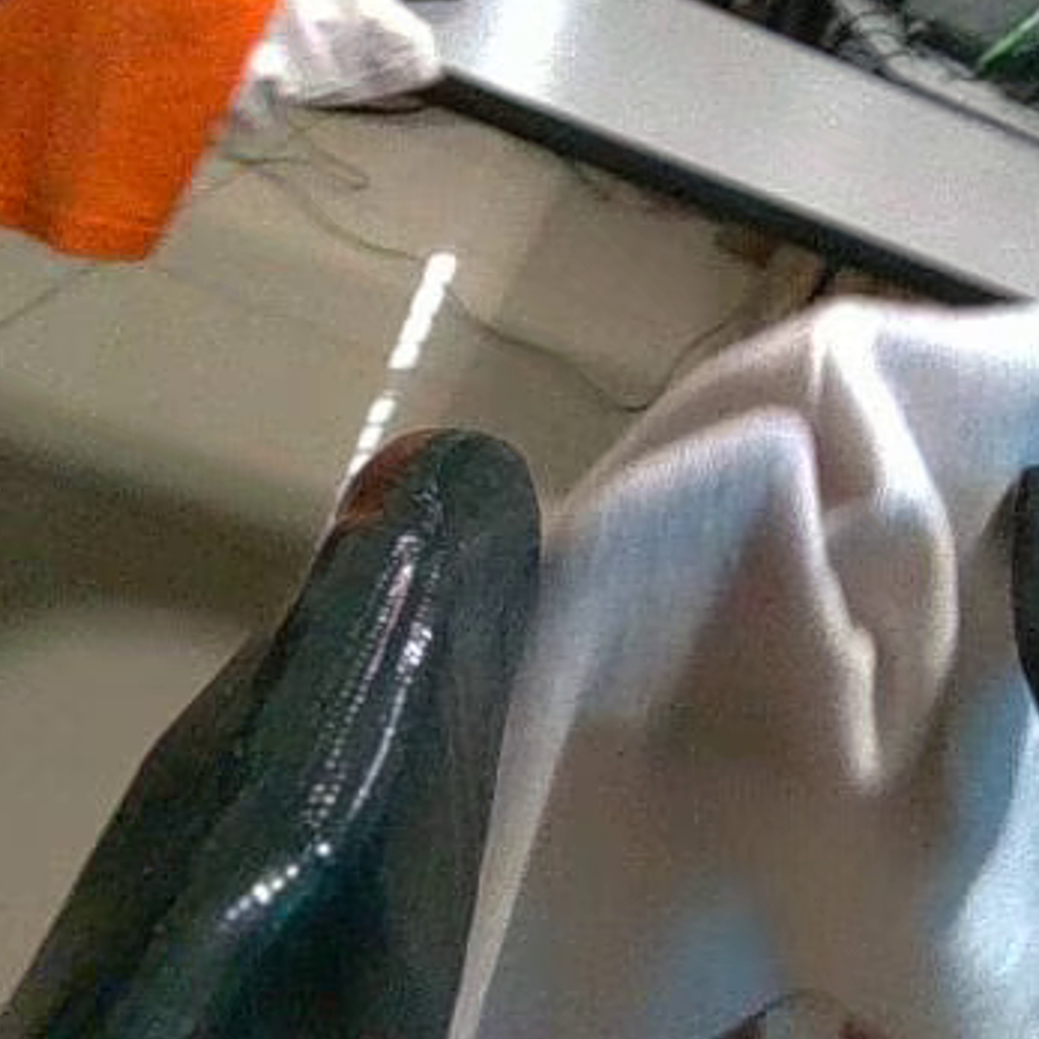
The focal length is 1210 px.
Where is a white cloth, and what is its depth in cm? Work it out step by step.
Position in the image: (342, 46)
Opposite edges: (274, 21), (414, 89)
Size in pixels = √((414 − 274)² + (89 − 21)²) = 156 px
Physical size ≈ 8.6 cm
Distance from the camera = focal length × physical size ÷ size in pixels = 1210 × 8.6 ÷ 156 = 66.7 cm
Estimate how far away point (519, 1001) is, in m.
0.109
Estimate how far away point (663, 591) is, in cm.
9.6
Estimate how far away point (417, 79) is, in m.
0.721
